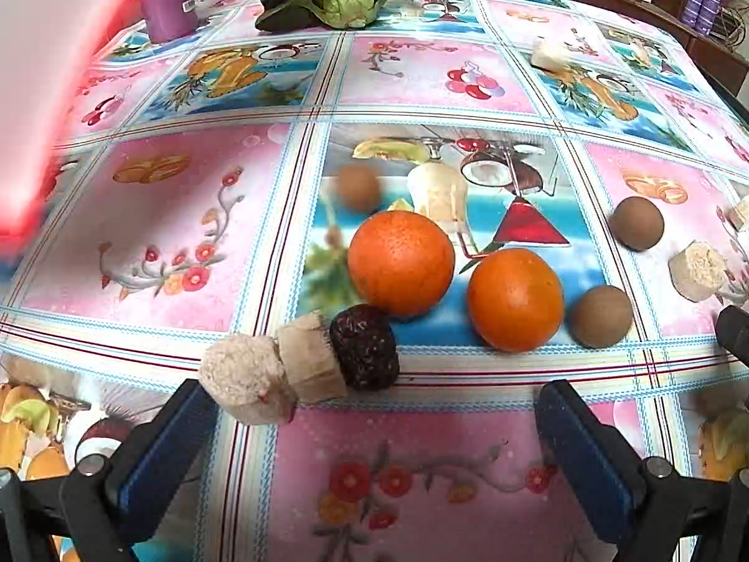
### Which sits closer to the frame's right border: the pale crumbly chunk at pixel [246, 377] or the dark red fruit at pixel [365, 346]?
The dark red fruit.

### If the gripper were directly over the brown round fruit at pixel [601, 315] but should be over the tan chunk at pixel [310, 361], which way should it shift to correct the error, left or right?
Left.

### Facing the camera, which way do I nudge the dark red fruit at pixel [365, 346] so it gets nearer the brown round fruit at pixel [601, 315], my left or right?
Left.

